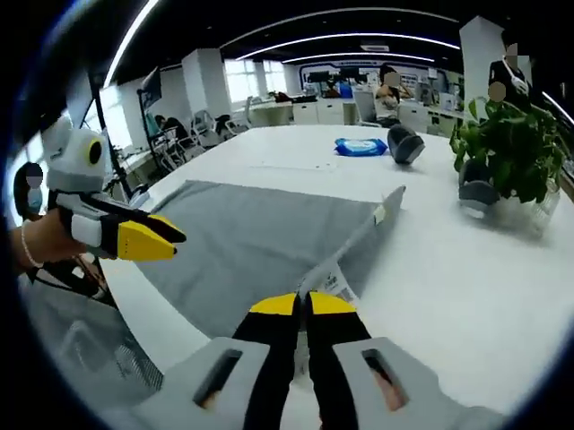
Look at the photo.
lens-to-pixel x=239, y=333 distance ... 0.2 ft
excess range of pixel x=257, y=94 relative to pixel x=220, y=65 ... 6.3 ft
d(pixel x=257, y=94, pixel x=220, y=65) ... 6.7 ft
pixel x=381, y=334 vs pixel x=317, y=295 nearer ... Pixel x=317, y=295
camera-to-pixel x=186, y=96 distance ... 12.4 ft
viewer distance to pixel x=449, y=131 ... 8.6 ft
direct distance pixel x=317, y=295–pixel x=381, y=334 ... 0.5 ft
